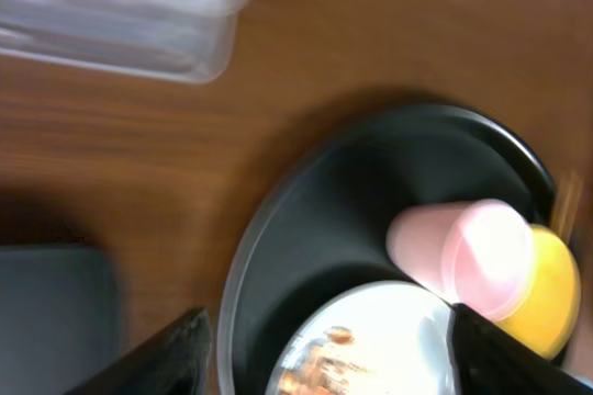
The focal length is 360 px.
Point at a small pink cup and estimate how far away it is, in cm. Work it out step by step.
Location: (479, 243)
Opposite edges: (396, 218), (533, 276)
Size in pixels = √((533 − 396)² + (276 − 218)²) = 149 px
Actual size ≈ 10.7 cm
Distance = focal length × actual size ÷ size in pixels = 360 × 10.7 ÷ 149 = 25.9 cm
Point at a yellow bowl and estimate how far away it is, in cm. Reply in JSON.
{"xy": [543, 319], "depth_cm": 32.6}
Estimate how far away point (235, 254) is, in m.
0.242
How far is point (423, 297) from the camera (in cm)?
30.0
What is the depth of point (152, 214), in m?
0.236
